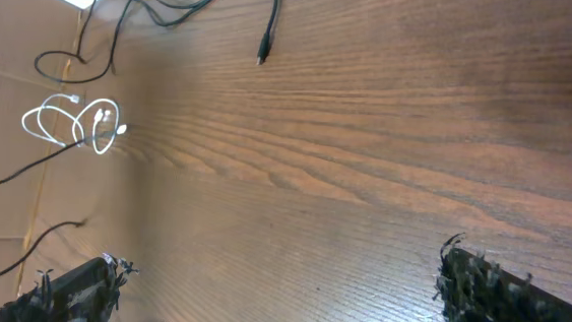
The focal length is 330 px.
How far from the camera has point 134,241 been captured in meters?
0.459

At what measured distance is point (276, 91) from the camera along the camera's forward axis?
0.331 meters

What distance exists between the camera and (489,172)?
20.7 cm

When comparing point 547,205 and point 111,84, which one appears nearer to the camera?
point 547,205

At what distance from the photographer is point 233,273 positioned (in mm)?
326

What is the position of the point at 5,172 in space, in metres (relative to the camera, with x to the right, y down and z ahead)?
(-0.666, 0.026, 0.738)

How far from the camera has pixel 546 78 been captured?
198 mm

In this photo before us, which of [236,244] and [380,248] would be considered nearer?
[380,248]

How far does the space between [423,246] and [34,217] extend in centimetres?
92.8

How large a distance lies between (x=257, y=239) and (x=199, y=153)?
14.0 centimetres

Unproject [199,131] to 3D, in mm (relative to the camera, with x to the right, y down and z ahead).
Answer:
(-107, -36, 404)

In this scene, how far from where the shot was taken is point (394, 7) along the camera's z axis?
26.6cm

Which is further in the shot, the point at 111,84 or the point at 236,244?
the point at 111,84

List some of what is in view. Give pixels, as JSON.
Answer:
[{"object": "coiled white cable", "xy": [78, 130]}]

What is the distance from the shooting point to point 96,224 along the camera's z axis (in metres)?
0.550

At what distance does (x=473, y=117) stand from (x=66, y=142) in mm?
801

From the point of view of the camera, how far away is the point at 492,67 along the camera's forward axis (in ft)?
0.708

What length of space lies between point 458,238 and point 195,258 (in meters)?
0.270
